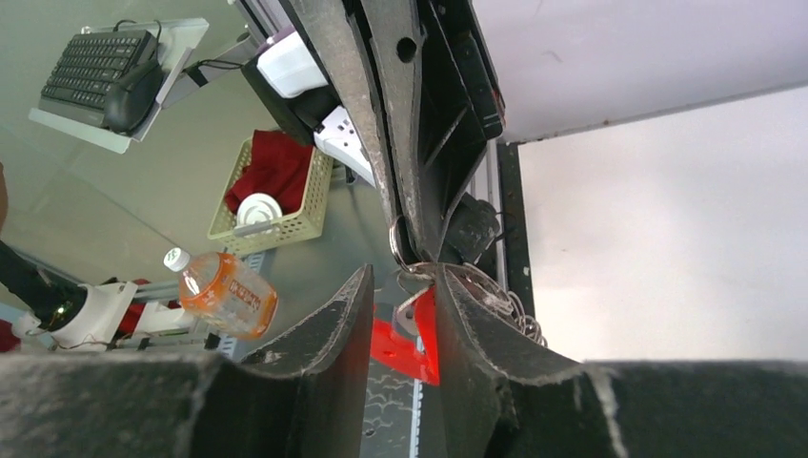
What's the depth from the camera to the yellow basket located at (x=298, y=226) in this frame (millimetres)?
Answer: 750 millimetres
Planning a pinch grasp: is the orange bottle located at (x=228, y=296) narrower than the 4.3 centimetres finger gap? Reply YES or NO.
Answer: NO
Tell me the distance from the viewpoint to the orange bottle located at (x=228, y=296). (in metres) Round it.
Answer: 0.61 metres
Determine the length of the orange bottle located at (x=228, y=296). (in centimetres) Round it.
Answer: 19 centimetres
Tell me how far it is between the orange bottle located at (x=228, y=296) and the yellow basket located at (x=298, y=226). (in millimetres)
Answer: 188 millimetres
